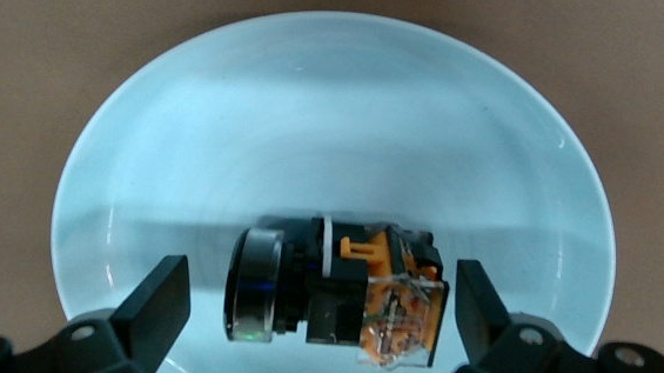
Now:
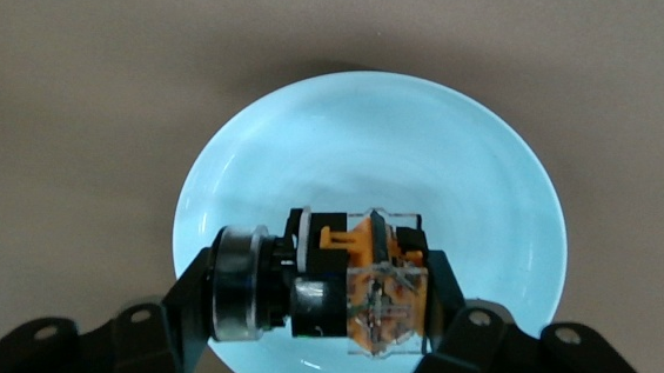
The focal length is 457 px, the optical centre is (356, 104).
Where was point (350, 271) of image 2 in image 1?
moved
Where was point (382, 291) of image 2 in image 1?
moved
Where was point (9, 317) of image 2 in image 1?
out of view
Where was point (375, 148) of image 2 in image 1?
[324, 131]
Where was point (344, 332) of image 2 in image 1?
moved
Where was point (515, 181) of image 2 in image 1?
[530, 152]
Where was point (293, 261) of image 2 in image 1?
moved
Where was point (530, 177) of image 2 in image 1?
[551, 143]
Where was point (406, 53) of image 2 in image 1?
out of view
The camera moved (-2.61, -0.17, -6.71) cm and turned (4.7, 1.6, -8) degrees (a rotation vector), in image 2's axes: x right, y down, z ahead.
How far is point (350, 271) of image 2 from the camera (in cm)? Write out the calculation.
Match in image 1: it moved, so can't triangulate
Depth by eye ~ 13.0 cm
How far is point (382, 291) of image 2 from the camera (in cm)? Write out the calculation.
Match in image 1: it moved, so can't triangulate
Depth by eye ~ 13.0 cm
